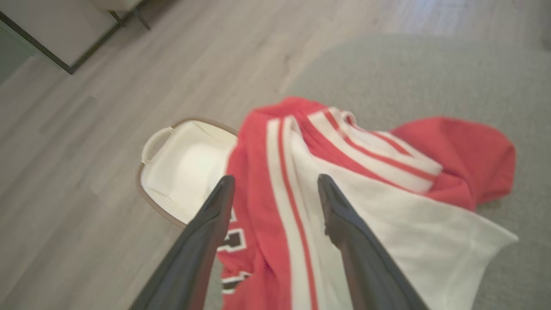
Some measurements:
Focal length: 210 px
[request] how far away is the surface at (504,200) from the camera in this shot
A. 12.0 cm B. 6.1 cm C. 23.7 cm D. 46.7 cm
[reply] A
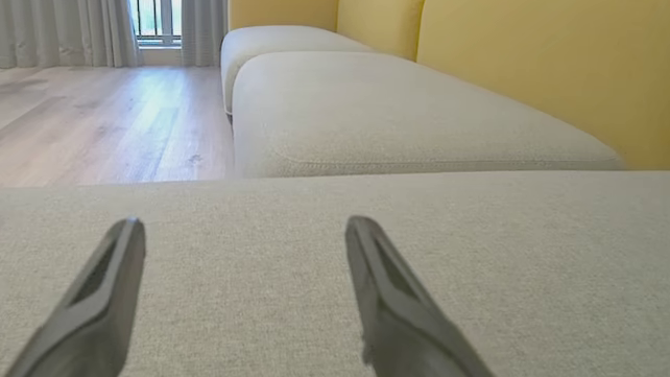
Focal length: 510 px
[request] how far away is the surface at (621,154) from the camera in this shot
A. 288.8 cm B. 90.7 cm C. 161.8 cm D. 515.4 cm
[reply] B
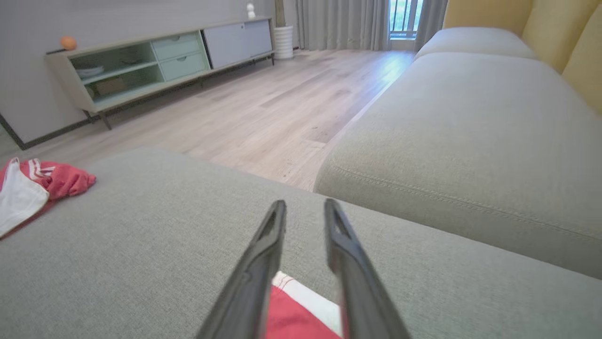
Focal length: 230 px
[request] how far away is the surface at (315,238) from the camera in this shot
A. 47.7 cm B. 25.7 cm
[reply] B
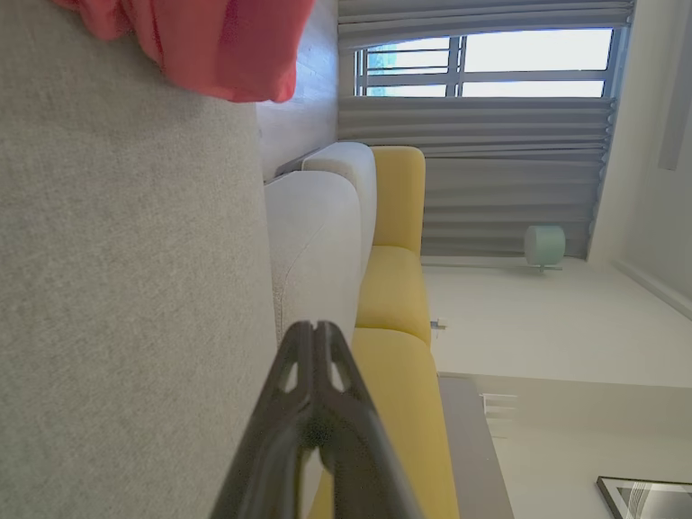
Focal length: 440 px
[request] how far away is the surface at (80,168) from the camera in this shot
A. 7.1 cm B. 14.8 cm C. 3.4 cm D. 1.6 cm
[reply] B
